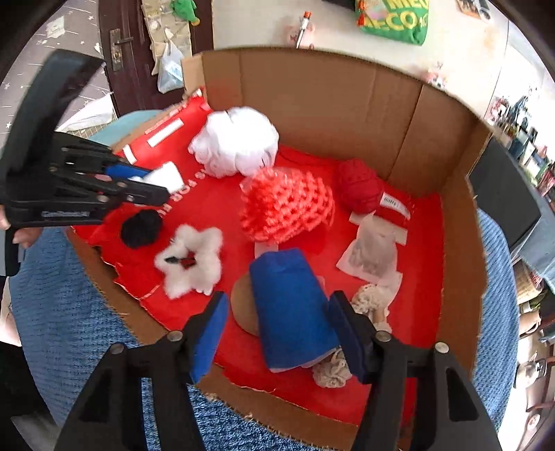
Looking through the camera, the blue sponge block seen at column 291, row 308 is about 12 cm away.
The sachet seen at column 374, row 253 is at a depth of 17 cm.
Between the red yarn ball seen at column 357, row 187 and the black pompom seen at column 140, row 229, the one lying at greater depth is the red yarn ball.
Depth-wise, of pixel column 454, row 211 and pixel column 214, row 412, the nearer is pixel column 214, row 412.
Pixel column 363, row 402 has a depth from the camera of 11 cm.
